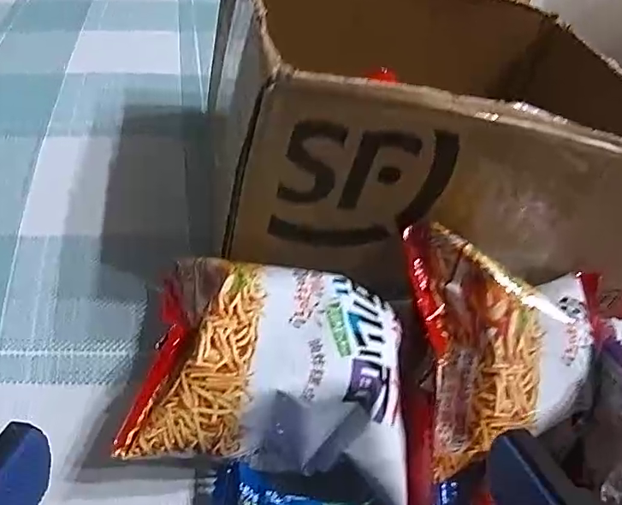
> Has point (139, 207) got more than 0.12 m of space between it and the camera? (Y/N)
Y.
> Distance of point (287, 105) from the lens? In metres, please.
0.173 m.
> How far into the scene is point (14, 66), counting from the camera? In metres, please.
0.379 m.
